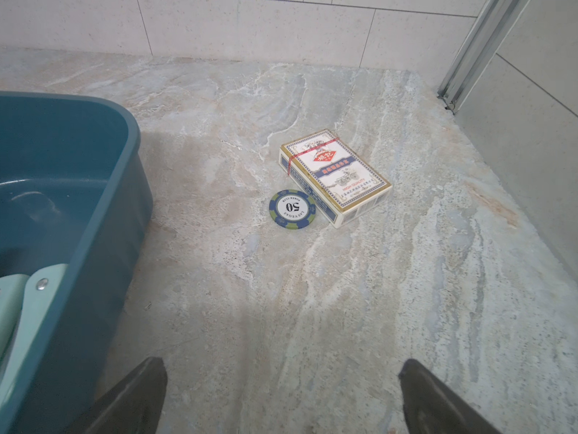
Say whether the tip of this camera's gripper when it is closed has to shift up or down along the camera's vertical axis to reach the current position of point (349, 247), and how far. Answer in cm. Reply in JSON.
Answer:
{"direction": "up", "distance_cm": 3.1}

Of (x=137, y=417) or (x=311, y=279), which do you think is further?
(x=311, y=279)

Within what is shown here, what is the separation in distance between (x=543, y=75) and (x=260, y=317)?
40.1cm

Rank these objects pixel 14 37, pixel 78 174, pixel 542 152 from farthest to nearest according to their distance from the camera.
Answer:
1. pixel 14 37
2. pixel 542 152
3. pixel 78 174

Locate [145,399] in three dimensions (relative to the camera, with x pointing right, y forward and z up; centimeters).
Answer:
(-4.8, 7.7, -5.7)

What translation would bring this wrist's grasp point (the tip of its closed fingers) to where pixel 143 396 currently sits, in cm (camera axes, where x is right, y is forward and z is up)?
(-4.5, -1.7, -0.1)

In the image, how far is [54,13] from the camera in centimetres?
32.5

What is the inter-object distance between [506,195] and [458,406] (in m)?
0.26

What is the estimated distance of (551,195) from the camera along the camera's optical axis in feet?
0.91

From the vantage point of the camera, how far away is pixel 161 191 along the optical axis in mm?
209

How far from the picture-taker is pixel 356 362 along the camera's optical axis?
5.74 inches

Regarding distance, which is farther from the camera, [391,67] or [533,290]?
[391,67]

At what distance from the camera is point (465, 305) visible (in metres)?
0.18

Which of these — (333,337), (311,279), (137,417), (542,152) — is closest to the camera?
(137,417)

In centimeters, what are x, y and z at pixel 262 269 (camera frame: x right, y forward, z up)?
(-2.0, 17.6, -3.6)

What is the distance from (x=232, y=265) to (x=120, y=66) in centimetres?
34.2

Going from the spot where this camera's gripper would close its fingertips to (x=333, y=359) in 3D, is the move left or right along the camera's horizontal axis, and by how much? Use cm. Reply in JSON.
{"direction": "right", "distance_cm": 2.9}

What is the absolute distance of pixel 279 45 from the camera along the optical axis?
367 millimetres

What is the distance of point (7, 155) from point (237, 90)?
0.23 meters

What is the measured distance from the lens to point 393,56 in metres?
0.39

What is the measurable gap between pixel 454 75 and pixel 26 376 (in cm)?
53.1

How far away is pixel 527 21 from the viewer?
1.043 feet

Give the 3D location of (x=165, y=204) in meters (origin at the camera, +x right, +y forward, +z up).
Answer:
(-0.104, 0.202, 0.009)

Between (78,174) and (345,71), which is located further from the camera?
(345,71)

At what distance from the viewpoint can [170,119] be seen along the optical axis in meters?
0.27

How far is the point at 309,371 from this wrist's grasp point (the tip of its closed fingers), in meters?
0.06

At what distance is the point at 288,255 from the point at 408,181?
0.15m
